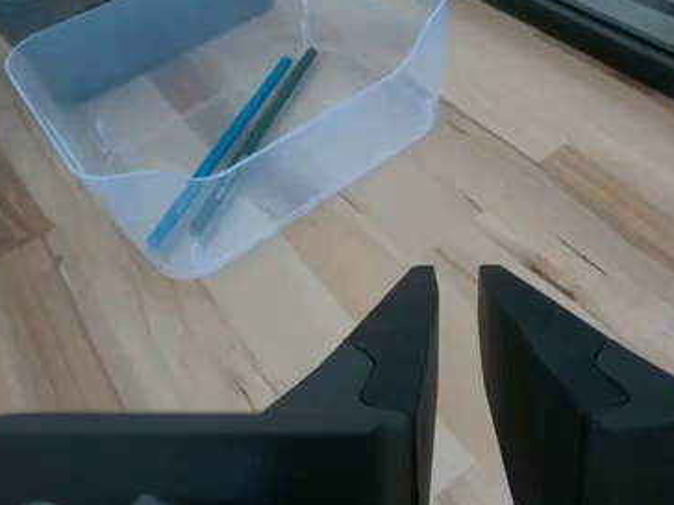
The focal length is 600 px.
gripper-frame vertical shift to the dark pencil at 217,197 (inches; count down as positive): 1.6
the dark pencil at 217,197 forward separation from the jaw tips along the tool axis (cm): 14.7
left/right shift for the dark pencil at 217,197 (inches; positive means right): -3.5
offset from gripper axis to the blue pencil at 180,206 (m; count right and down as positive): [-0.104, 0.043]
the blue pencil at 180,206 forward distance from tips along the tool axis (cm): 14.0
